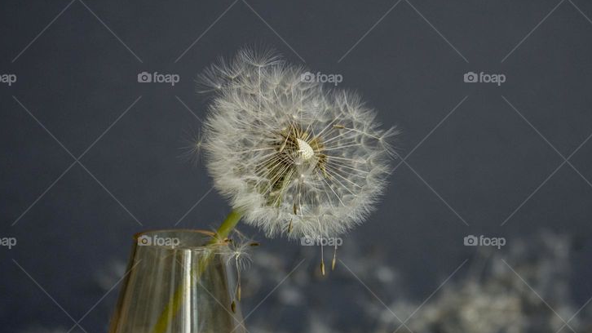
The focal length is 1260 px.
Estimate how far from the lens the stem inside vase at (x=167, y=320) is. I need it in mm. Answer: 328 millimetres
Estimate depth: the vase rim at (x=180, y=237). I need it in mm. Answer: 334 millimetres
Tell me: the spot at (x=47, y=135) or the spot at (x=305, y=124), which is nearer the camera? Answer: The spot at (x=305, y=124)
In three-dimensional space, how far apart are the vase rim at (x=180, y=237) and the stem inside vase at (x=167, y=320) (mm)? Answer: 23 millimetres
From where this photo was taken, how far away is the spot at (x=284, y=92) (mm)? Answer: 343 millimetres
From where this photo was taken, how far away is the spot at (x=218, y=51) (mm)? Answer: 448 millimetres
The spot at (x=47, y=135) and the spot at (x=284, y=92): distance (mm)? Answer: 138 millimetres
